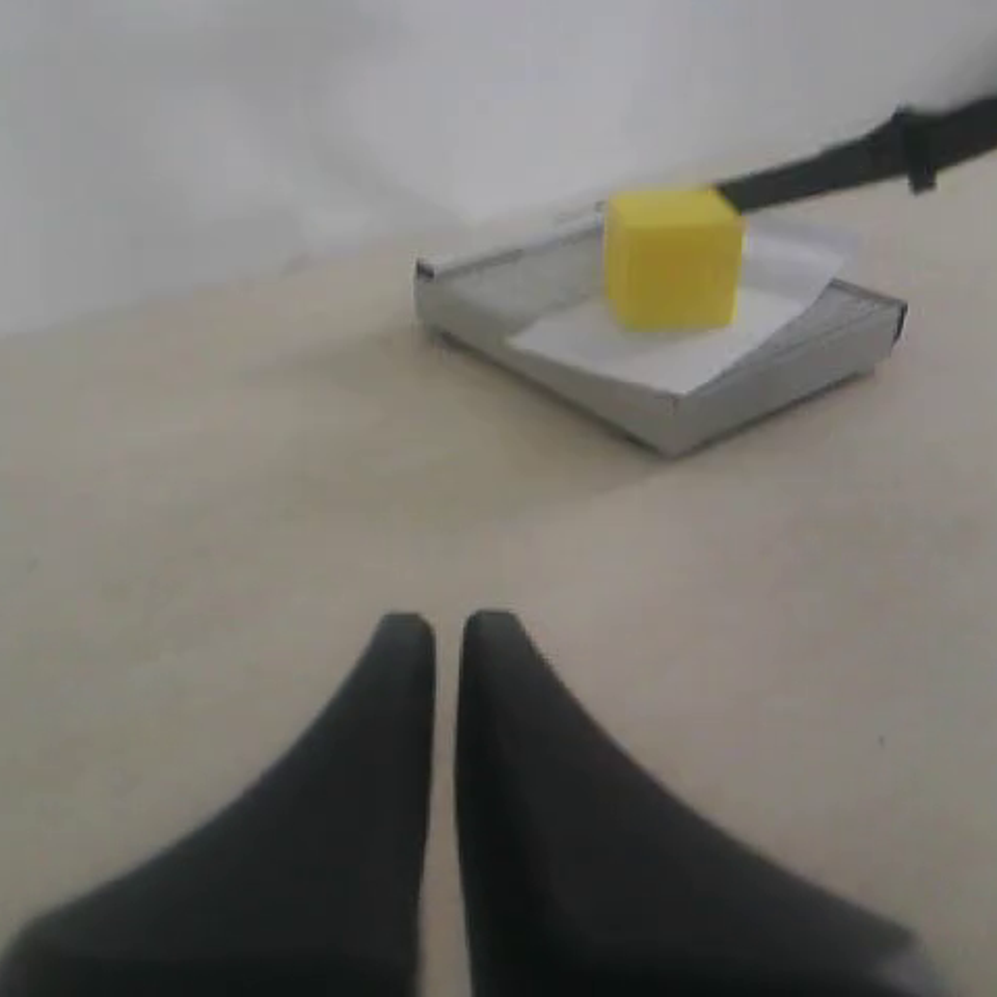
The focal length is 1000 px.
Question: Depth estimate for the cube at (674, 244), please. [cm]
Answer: 52.1 cm

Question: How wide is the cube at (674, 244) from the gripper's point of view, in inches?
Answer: 2.8 in

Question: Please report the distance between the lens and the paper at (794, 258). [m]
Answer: 0.591 m

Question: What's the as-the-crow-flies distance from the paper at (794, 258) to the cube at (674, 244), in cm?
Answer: 11.2 cm

